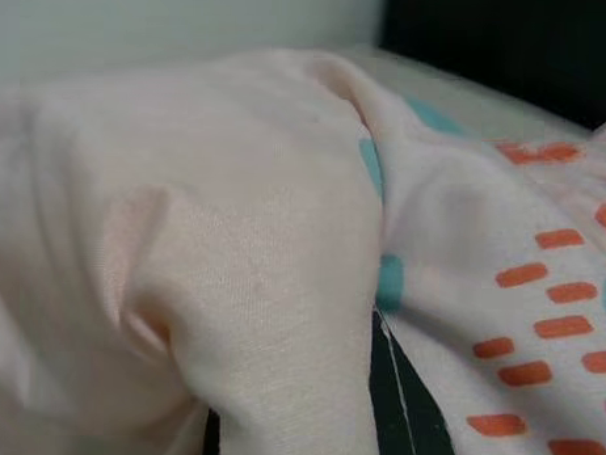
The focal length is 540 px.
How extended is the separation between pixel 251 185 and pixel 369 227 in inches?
0.81

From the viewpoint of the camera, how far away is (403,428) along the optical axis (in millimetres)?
70

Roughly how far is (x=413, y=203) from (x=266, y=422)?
0.063 meters

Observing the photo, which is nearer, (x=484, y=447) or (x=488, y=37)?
(x=484, y=447)

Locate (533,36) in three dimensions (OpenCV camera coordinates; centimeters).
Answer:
(36.2, -30.2, 87.1)

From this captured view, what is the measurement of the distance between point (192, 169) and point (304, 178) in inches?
0.74

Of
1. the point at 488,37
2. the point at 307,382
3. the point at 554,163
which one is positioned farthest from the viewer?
the point at 488,37

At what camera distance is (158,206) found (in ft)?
0.259

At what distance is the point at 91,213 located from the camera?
3.33 inches

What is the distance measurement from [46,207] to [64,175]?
0.012 meters

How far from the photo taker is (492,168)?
11.4 cm

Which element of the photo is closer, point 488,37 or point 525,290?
point 525,290

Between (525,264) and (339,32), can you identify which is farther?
(339,32)

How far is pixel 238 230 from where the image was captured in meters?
0.077

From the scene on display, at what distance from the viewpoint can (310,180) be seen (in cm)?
9.1

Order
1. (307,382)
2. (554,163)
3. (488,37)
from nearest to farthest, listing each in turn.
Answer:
(307,382) < (554,163) < (488,37)

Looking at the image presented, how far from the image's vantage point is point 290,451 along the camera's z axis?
61 millimetres

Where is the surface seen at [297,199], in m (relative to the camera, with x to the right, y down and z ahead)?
(-0.001, -0.004, 0.085)

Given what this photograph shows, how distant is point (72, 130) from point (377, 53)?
3.190ft

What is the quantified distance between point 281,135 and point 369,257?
33mm

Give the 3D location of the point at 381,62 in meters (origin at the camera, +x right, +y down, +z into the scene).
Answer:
(0.138, -0.295, 0.973)

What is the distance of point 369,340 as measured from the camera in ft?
0.250

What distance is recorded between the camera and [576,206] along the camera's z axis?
13.3cm
